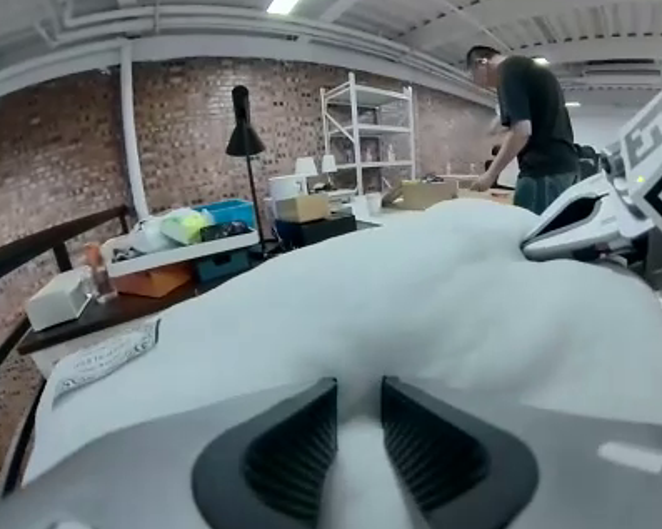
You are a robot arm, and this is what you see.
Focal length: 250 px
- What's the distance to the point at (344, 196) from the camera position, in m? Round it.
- 2.53 m
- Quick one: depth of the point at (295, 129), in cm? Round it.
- 280 cm
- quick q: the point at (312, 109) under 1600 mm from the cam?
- no
